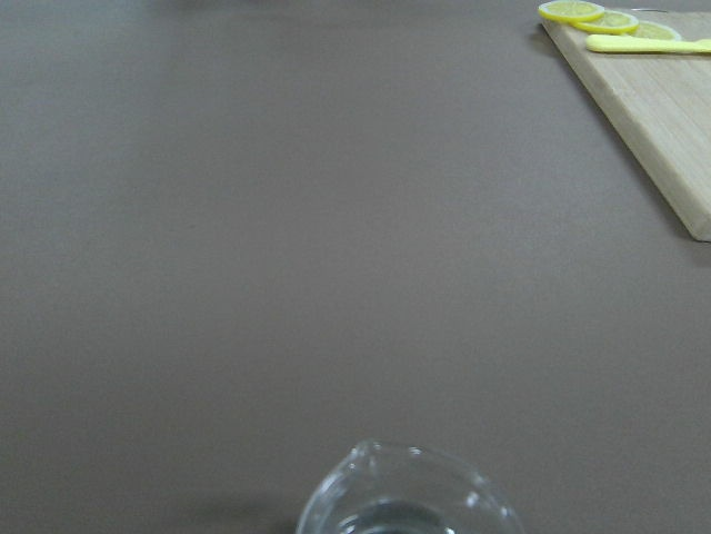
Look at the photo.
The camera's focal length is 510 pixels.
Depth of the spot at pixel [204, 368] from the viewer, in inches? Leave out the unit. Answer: 8.2
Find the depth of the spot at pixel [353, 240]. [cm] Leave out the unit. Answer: 26.9
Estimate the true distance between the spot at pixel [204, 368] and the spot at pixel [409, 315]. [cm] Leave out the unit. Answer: 9.1
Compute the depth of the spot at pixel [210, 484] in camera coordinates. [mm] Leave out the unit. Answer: 176
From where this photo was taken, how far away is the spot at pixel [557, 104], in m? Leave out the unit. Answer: 0.389
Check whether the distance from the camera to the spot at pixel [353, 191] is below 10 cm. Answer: no
